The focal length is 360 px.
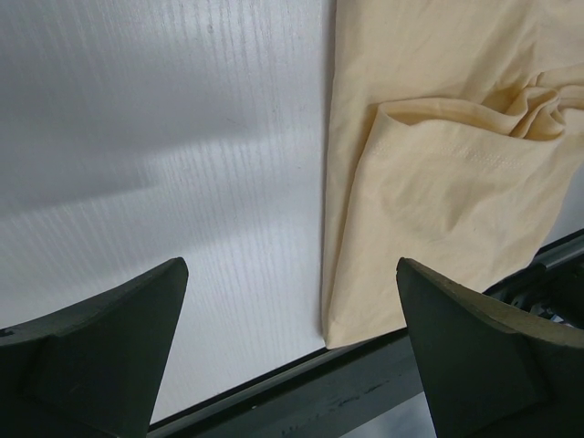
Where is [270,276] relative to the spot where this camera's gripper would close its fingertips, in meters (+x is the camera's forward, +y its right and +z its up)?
(0.089, -0.014, -0.018)

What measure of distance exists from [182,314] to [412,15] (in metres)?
0.213

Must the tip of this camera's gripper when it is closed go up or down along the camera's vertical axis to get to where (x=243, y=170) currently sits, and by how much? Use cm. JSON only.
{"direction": "up", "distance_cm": 4.6}

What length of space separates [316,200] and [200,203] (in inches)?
2.78

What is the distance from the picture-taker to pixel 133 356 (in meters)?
0.102

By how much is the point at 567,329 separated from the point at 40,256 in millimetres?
204

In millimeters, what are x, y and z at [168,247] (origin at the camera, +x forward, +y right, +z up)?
(196, -69, -13)

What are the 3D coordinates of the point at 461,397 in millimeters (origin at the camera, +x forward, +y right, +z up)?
(94, 44, -46)

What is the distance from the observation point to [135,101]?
15.3 cm

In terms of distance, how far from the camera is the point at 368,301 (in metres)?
0.268

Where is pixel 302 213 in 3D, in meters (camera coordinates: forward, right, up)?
(0.222, 0.005, 0.007)

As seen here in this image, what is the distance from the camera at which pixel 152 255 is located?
0.194m

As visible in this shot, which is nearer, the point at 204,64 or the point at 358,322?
the point at 204,64

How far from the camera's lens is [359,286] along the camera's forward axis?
0.833 ft

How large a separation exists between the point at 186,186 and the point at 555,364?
0.535 ft

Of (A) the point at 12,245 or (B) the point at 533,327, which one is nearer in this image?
(B) the point at 533,327

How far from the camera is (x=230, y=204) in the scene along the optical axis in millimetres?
198

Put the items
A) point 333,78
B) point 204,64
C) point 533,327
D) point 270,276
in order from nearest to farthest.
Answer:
point 533,327 → point 204,64 → point 333,78 → point 270,276

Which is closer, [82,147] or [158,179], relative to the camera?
[82,147]

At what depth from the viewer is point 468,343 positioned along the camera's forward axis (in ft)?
0.292

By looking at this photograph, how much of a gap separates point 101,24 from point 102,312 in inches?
4.38

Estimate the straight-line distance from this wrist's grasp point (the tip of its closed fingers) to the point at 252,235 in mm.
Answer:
71

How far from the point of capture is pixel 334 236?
235 millimetres

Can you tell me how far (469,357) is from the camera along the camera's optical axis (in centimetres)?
8.9

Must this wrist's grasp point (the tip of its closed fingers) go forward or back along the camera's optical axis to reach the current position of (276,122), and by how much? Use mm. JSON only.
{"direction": "forward", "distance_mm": 35}

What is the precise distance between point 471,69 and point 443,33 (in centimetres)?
3.3

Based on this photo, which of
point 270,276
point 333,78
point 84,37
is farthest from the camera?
point 270,276
